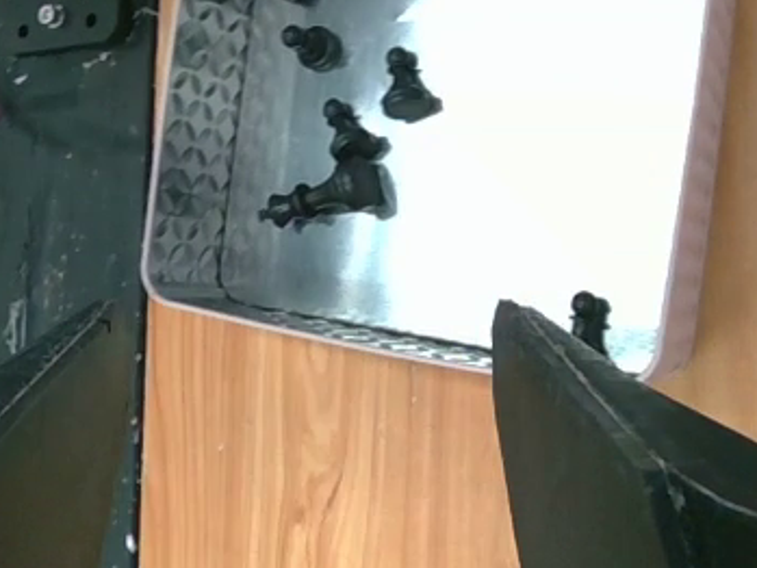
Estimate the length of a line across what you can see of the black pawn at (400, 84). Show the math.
Physical size: about 2.5 cm
Endpoints: (386, 57), (420, 120)
Size in the image = sqrt((420 - 386)^2 + (120 - 57)^2) = 72 px
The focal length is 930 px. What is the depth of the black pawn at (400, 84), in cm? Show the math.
Depth = focal length * physical size / size in the image = 930 * 2.5 / 72 = 32.3 cm
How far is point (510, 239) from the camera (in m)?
0.30
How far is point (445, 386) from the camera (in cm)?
31.4
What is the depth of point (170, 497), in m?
0.37
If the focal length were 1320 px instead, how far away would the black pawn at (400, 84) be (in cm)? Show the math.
Depth = focal length * physical size / size in the image = 1320 * 2.5 / 72 = 45.8 cm
